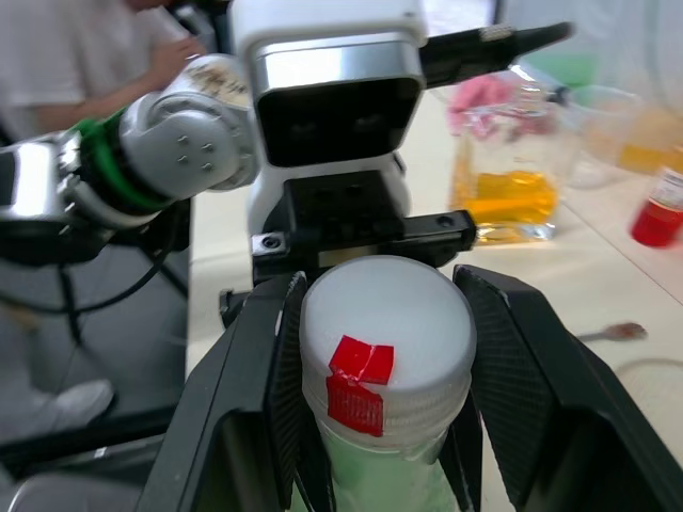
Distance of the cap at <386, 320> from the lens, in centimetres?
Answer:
Approx. 8.4 cm
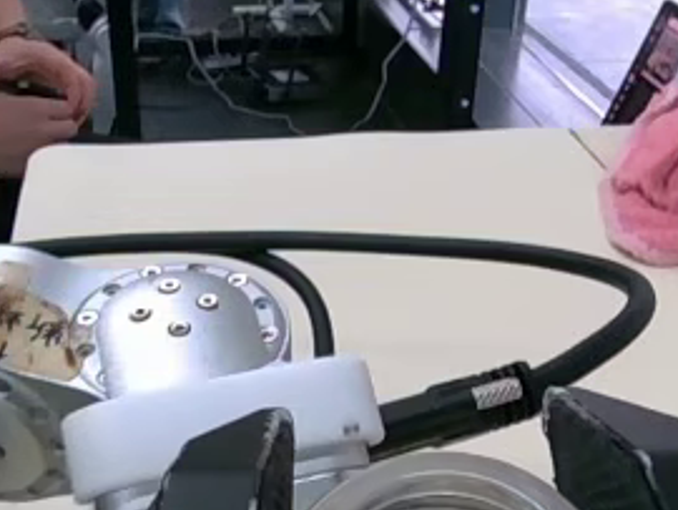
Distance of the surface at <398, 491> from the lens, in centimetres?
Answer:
Approx. 9.4 cm
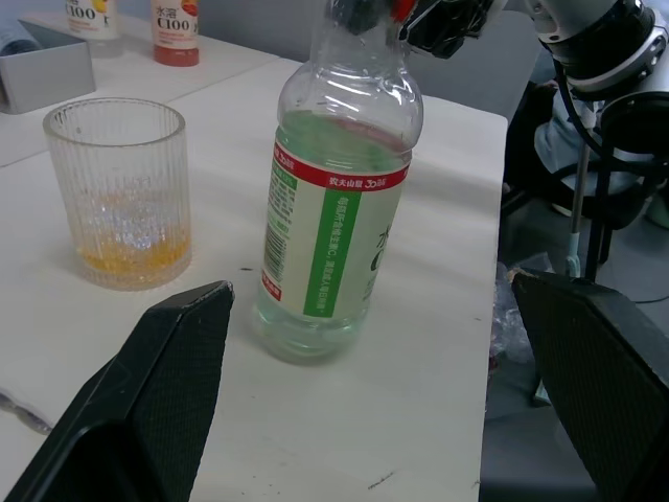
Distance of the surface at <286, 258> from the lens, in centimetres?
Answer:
Approx. 19.0 cm
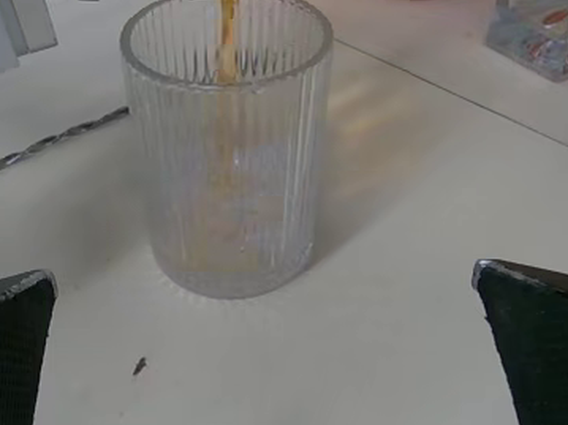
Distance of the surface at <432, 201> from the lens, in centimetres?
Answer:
Approx. 28.2 cm
